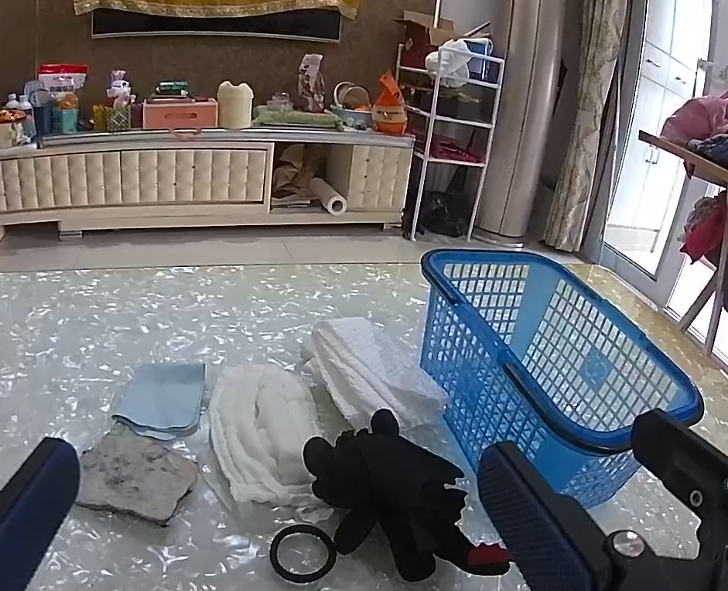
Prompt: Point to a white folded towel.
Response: (367, 376)

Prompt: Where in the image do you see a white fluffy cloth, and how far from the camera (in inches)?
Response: (264, 432), 14.1in

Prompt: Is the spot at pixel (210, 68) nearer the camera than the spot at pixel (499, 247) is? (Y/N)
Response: Y

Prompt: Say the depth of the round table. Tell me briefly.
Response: I don't see a round table.

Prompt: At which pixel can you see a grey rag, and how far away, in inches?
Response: (133, 474), 12.2in

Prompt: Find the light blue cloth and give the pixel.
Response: (165, 397)

